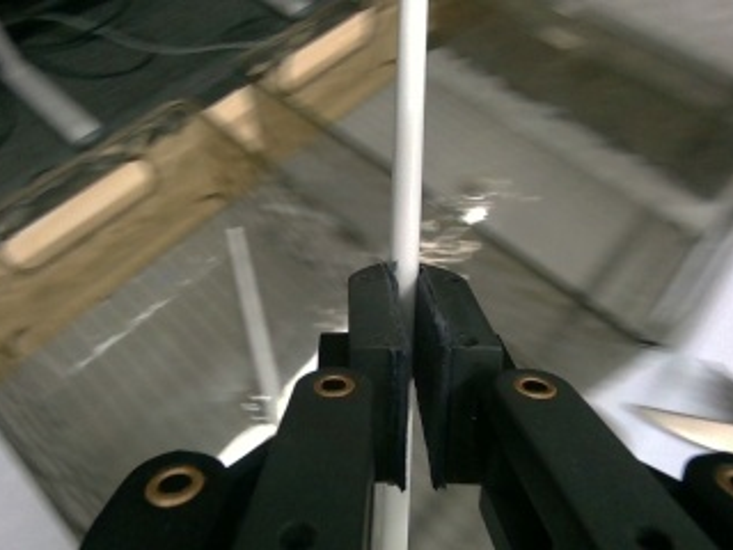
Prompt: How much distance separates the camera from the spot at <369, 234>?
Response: The depth is 31.3 centimetres.

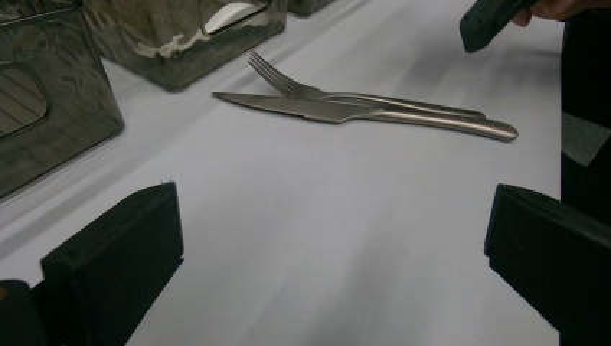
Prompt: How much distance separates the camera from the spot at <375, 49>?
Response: The depth is 31.1 centimetres.

